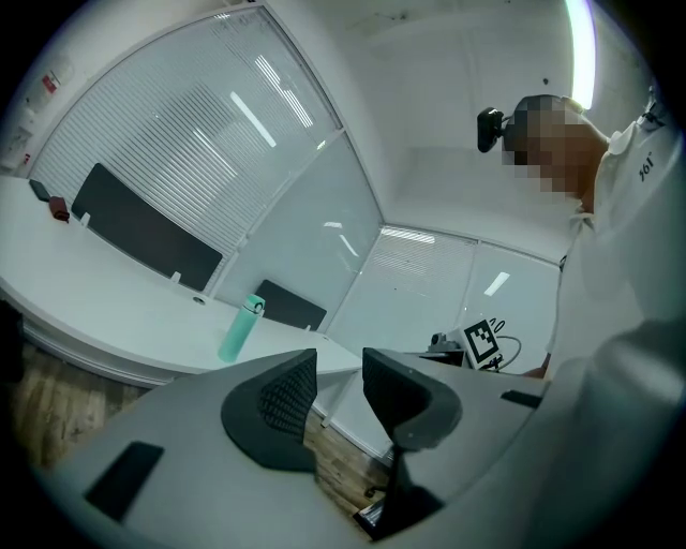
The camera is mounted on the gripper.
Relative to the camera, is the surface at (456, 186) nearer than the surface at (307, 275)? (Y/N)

N

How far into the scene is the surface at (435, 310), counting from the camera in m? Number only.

1.39

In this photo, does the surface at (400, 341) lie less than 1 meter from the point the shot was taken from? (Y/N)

N

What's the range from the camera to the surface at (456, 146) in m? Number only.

1.80

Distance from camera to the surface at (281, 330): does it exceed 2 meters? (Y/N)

N

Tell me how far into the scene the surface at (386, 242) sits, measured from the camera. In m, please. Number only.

1.97

